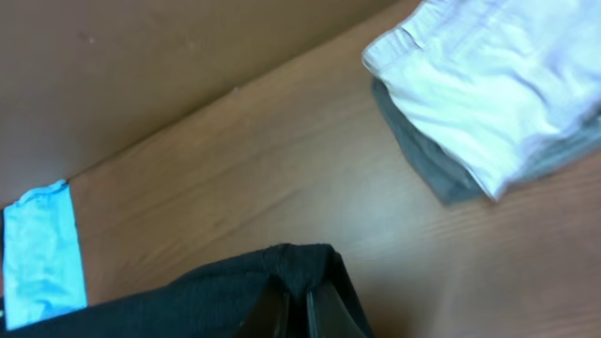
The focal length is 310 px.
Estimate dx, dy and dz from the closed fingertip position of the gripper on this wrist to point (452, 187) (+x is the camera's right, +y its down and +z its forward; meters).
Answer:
(0.215, -0.007, 0.328)

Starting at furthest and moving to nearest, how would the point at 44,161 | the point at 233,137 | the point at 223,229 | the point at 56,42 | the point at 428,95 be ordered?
1. the point at 44,161
2. the point at 233,137
3. the point at 223,229
4. the point at 56,42
5. the point at 428,95

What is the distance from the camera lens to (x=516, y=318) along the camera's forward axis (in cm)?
39.1

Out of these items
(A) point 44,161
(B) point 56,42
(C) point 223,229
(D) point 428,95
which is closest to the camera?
(D) point 428,95

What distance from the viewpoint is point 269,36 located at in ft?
1.872

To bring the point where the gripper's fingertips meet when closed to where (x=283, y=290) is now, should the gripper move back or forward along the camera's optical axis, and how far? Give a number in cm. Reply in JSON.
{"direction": "back", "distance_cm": 2.3}

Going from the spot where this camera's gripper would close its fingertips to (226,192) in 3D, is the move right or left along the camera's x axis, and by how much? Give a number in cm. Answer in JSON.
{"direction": "left", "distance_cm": 13.8}

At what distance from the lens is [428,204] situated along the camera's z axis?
46.2cm

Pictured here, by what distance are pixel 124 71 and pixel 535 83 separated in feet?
2.013

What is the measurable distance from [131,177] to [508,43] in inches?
29.00

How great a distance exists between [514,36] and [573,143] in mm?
153

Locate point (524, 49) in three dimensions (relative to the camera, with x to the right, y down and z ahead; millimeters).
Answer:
(275, -144, 365)

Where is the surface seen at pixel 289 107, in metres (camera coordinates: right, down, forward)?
(-0.016, -0.117, 0.592)

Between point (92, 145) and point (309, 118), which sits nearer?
point (309, 118)

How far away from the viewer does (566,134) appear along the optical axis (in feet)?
1.205

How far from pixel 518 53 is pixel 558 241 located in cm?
25.0

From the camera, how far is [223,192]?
595 millimetres

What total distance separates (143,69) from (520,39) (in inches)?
22.64

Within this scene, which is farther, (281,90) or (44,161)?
(44,161)

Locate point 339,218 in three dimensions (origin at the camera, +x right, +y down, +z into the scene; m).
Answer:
(0.069, 0.084, 0.504)

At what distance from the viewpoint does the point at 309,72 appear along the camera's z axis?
1.957 ft

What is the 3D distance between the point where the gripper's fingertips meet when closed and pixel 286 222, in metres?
0.444

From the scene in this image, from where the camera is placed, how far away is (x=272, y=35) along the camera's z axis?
0.570m

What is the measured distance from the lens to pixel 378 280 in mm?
460

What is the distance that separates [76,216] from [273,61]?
23.42 inches

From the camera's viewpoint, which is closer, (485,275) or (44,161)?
(485,275)

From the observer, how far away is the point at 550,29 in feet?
1.165
